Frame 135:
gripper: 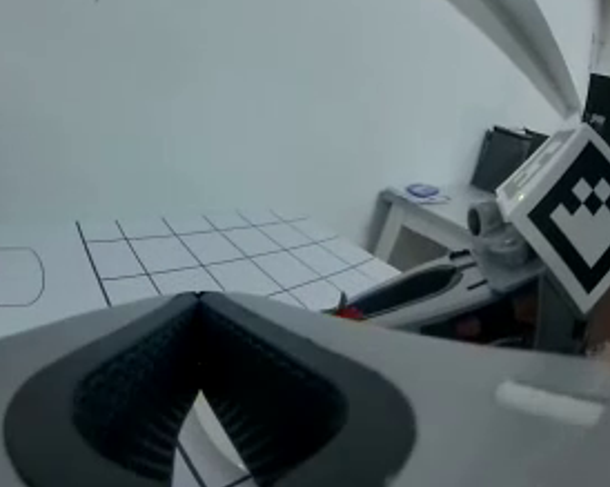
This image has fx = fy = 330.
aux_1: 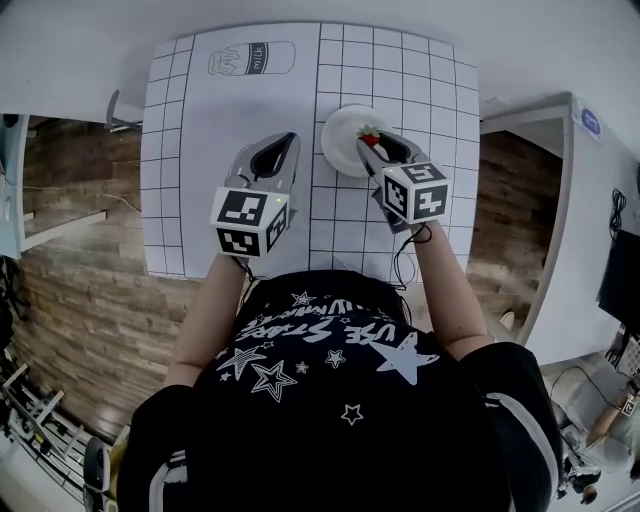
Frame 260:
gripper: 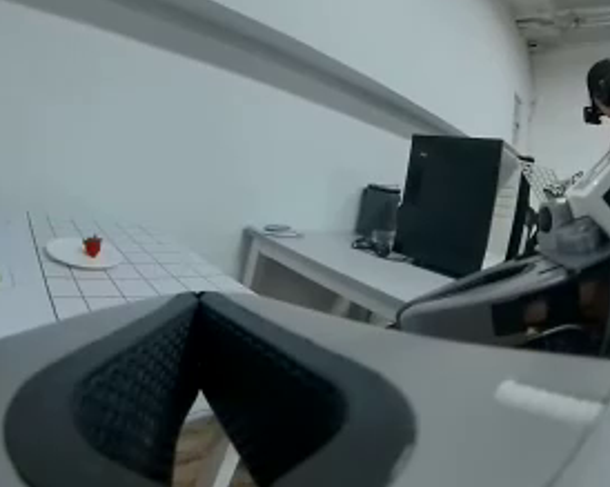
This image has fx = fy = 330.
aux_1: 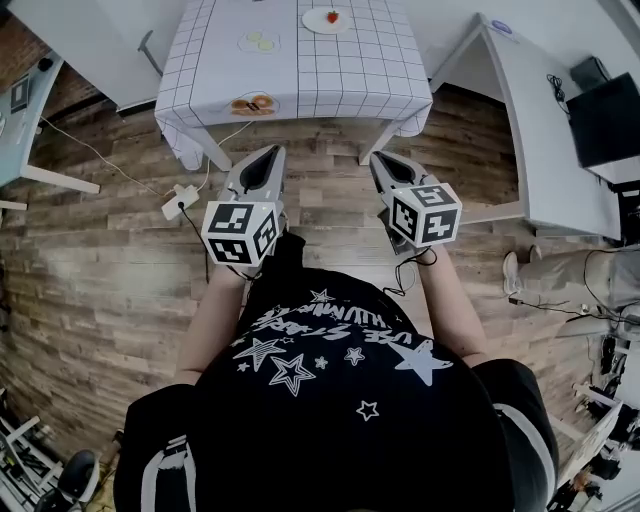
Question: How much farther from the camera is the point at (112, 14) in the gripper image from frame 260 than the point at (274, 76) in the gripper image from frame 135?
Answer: 17.0 cm

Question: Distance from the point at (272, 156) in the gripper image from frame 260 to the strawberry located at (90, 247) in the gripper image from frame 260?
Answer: approx. 86.1 cm

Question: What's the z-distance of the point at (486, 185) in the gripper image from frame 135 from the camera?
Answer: approx. 141.0 cm

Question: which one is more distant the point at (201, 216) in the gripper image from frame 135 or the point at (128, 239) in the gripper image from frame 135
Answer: the point at (201, 216) in the gripper image from frame 135

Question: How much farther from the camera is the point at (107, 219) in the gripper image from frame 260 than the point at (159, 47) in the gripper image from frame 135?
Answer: 50.4 cm

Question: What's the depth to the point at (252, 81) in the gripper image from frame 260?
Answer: approx. 112.8 cm

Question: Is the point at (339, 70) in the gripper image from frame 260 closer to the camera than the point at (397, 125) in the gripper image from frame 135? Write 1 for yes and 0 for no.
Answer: 0

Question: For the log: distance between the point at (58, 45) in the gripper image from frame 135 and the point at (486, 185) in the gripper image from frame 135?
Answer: approx. 154.8 cm

